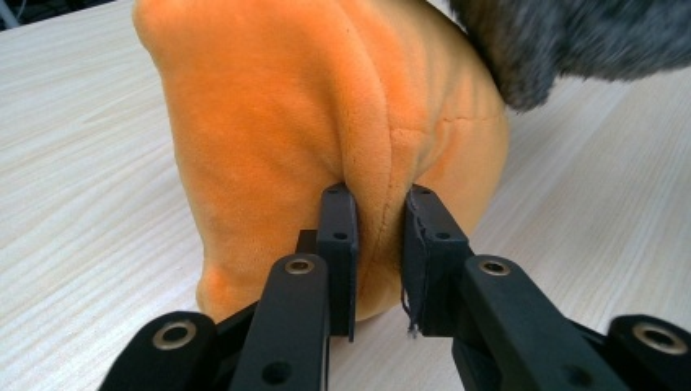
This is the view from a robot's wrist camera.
In the actual world, the surface at (398, 170) is how far from the surface at (67, 224)?
=> Best guess: 179 millimetres.
Is the surface at (69, 267) more than 110 millimetres from where the picture was taken?
=> Yes
Give me the range from the camera to the surface at (398, 170).
=> 92 millimetres.
Is the separation between the surface at (422, 282) and the camera under 200 millimetres?
=> Yes
Depth comparison between the surface at (615, 298) and the surface at (126, 85): which is farther?
=> The surface at (126, 85) is further away.
Estimate, in the real 3D scene, the distance from the surface at (69, 267) to the surface at (615, 298).
=> 256 millimetres
how far away is the surface at (67, 224) from the camera in this shot
=> Estimated at 179 millimetres.
